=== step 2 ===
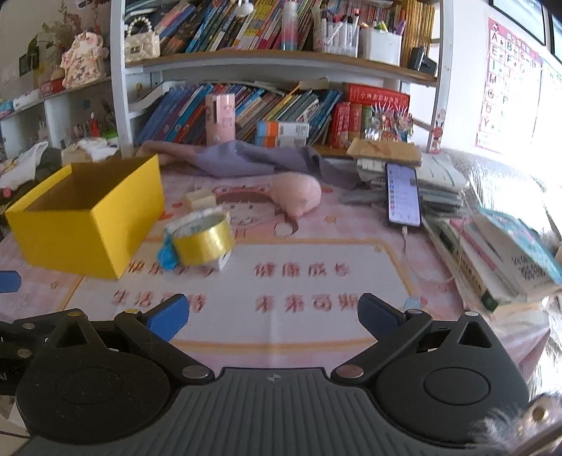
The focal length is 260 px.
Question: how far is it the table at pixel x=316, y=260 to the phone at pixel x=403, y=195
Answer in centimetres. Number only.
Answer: 25.0

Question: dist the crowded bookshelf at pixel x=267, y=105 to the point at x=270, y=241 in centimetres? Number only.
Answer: 47.7

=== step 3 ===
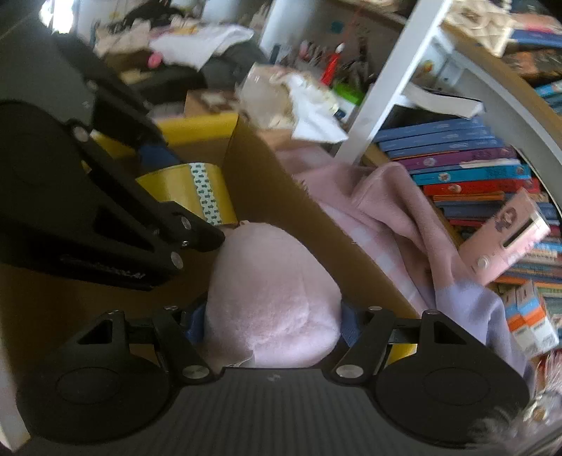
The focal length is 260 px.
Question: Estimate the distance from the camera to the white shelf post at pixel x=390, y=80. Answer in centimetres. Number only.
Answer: 32.6

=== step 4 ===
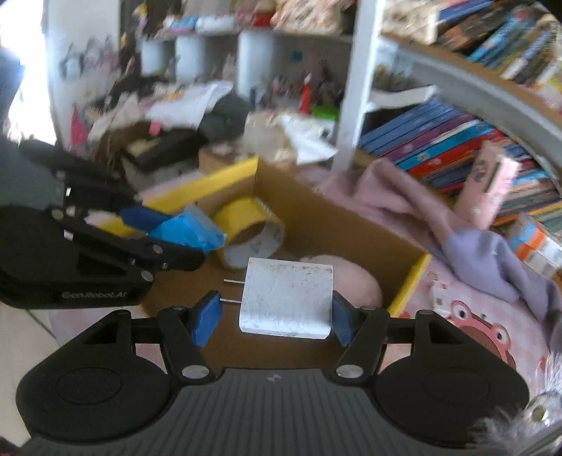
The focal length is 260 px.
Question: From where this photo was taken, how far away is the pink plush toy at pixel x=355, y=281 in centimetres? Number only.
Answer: 23.2

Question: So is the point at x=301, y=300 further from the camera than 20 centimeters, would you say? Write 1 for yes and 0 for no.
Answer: 0

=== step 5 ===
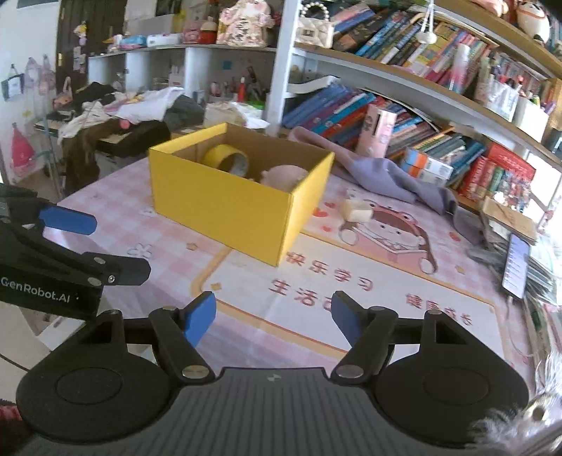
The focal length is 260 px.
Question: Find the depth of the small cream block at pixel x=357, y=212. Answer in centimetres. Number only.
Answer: 48.0

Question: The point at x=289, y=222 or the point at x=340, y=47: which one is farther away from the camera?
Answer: point at x=340, y=47

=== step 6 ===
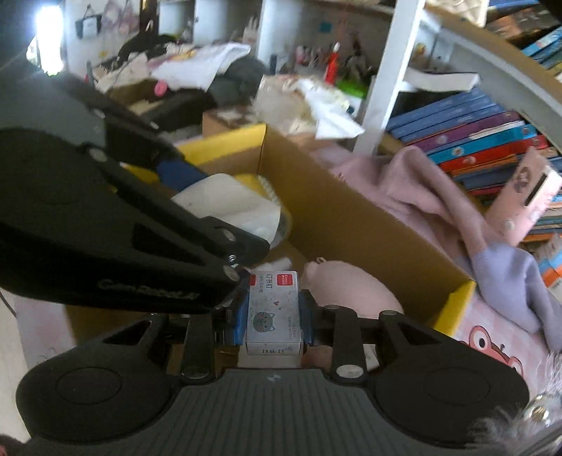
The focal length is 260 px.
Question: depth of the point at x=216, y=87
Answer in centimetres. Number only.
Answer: 49.8

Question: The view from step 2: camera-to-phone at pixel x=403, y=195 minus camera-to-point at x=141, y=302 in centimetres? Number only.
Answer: 18.0

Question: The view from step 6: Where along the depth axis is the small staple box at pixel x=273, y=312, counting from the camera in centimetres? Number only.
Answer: 12.1

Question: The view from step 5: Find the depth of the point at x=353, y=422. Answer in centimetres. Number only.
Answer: 3.9

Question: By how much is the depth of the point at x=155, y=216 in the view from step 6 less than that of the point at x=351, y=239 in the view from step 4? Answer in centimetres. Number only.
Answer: 18.5

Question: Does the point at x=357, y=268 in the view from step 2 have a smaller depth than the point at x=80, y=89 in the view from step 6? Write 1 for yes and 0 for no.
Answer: 0

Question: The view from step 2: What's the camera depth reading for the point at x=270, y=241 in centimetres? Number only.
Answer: 42.2

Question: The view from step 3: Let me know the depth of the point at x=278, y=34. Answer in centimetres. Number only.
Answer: 56.4

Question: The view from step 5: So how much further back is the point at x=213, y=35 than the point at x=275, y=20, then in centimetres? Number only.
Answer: 9.6

